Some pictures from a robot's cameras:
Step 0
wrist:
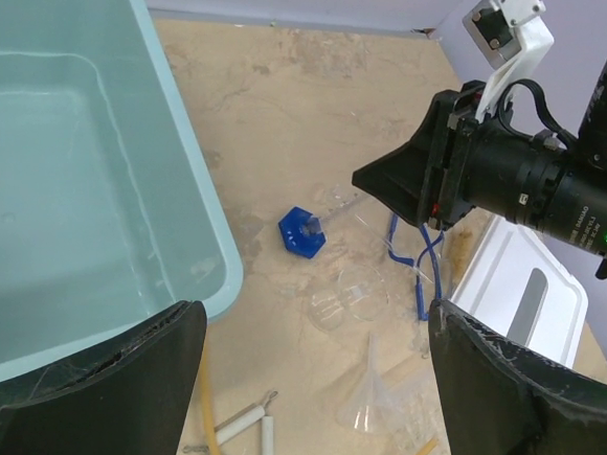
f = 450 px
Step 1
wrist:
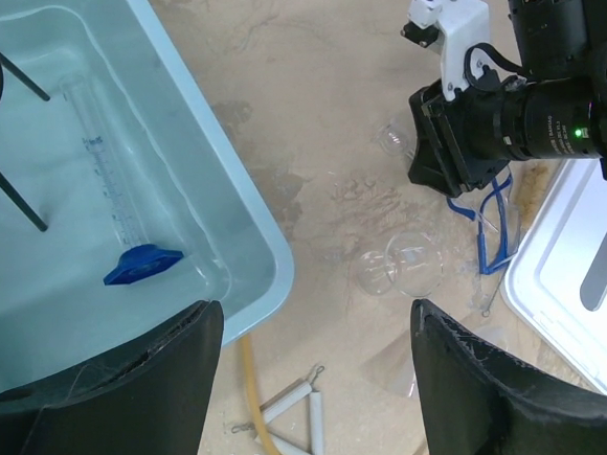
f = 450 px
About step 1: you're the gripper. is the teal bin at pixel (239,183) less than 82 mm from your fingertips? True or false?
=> false
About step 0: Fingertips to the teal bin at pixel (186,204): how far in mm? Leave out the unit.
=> 195
